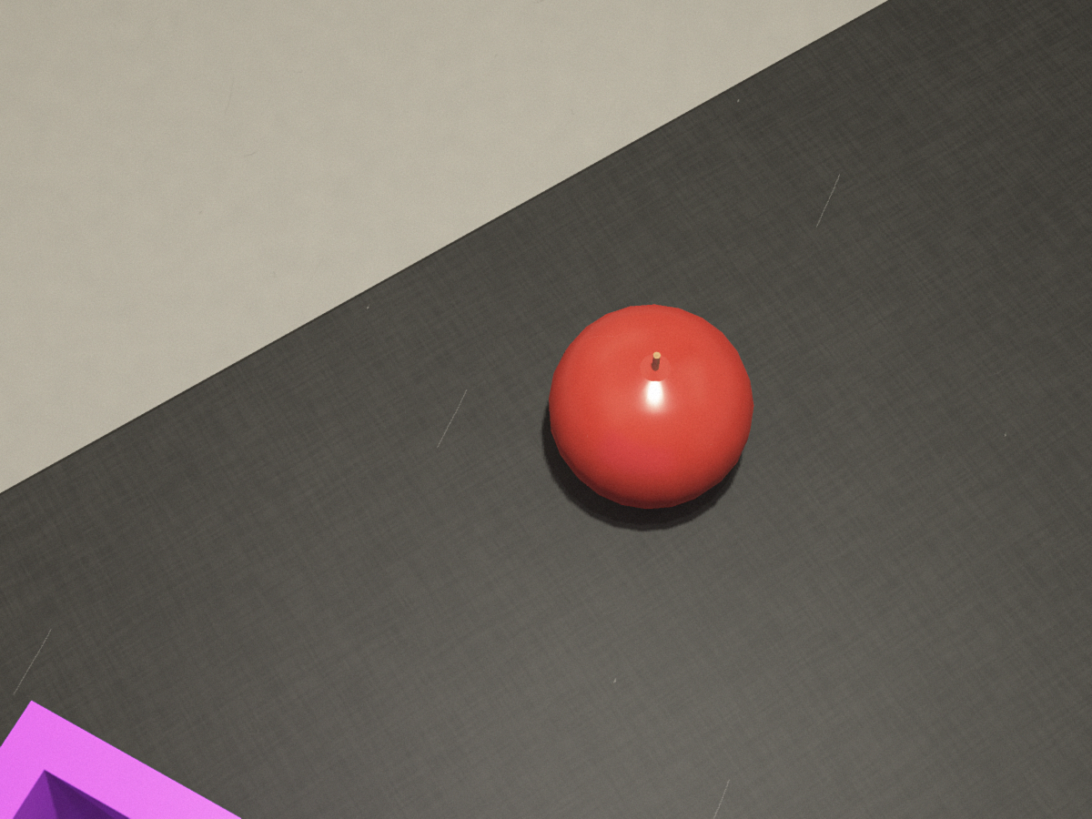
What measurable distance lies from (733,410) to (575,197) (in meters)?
0.139

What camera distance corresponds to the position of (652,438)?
58.1cm

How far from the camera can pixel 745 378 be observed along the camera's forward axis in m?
0.603

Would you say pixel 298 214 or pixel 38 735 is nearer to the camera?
pixel 38 735

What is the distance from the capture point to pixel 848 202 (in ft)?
2.251

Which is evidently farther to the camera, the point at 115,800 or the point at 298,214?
the point at 298,214

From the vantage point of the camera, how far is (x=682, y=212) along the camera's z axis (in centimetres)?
68.5

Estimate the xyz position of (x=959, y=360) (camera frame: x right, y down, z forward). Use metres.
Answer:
(0.159, -0.019, 0.658)

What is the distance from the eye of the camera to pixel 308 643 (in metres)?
0.617

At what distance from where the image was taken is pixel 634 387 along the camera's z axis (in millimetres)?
583

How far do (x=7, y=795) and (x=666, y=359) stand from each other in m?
0.262

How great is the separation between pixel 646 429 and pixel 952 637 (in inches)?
5.49

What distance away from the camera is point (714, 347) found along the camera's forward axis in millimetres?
594

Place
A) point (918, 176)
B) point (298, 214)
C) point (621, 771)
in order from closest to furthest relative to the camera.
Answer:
point (621, 771), point (918, 176), point (298, 214)

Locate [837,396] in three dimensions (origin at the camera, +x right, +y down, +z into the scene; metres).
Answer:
(0.111, -0.005, 0.653)

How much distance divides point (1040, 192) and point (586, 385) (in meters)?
0.223

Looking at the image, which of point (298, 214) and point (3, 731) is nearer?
point (3, 731)

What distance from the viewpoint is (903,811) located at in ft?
1.942

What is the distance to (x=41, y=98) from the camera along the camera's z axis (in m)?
1.492

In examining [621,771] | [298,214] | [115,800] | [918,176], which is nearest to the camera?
[115,800]

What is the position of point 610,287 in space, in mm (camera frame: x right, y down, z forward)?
(25, -48, 672)

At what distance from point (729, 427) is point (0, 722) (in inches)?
10.92

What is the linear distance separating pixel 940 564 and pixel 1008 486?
41 millimetres
